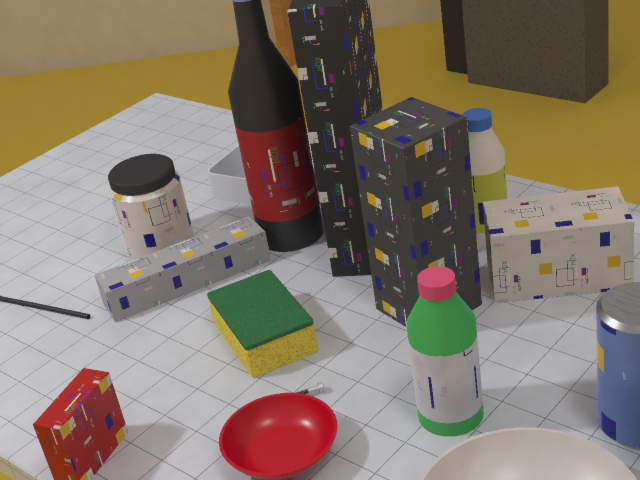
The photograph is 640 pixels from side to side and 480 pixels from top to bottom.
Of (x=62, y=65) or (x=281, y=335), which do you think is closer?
(x=281, y=335)

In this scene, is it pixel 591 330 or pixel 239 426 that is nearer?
pixel 239 426

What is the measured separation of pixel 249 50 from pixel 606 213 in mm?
392

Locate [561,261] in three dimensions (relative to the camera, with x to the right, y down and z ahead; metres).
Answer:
(0.232, 0.021, 1.004)

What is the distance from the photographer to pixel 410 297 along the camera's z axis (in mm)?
989

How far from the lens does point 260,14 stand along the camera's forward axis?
41.70 inches

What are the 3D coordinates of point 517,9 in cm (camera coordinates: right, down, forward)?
(60.8, -70.9, 321.3)

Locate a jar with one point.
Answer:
[149,204]

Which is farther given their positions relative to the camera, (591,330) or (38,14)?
(38,14)

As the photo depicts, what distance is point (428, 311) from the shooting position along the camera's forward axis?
0.83 metres

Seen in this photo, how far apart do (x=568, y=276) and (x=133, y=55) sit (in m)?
3.36

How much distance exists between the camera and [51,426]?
2.816 ft

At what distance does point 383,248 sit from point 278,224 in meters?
0.20

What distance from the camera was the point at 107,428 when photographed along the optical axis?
0.92 metres

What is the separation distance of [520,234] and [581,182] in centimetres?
191.1

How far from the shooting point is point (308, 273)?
44.44 inches

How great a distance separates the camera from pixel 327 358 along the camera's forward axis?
1.00m

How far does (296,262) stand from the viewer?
115.1 cm
